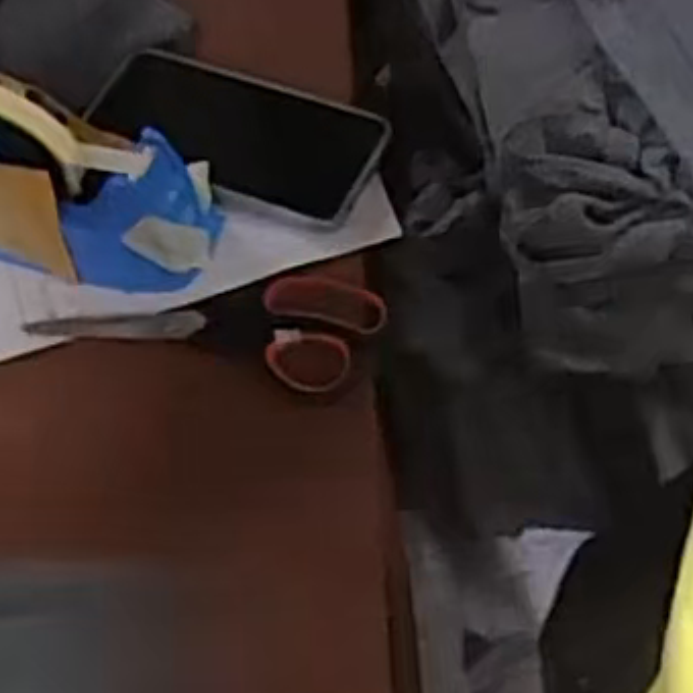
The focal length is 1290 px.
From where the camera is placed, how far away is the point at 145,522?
618 millimetres

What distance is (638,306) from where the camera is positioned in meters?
0.60

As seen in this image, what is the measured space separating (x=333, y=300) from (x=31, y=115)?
174mm

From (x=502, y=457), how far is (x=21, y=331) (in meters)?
0.27

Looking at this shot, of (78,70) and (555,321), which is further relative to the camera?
(78,70)

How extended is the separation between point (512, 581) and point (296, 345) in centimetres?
28.7

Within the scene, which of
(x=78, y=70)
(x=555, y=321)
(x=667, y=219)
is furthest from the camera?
(x=78, y=70)

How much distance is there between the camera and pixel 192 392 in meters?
0.63

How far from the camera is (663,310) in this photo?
0.59m

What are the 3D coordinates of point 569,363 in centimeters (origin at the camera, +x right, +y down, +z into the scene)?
(11.0, 0.9, 63.1)

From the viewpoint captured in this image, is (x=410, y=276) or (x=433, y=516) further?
(x=433, y=516)

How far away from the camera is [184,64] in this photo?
2.449ft

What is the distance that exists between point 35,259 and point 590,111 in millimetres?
295

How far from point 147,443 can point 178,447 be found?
1.6cm

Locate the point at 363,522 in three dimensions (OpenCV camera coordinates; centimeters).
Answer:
(0.8, 8.2, 60.1)

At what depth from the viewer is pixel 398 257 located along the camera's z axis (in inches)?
26.48

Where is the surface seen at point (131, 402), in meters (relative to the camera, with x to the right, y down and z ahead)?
(-0.106, 0.028, 0.639)

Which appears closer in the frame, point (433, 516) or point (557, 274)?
point (557, 274)

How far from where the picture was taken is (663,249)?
0.57 metres

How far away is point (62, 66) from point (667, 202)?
0.36m

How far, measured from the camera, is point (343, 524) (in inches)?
23.69

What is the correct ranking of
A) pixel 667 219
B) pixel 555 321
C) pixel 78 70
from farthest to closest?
pixel 78 70, pixel 555 321, pixel 667 219

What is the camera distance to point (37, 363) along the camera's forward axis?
654mm
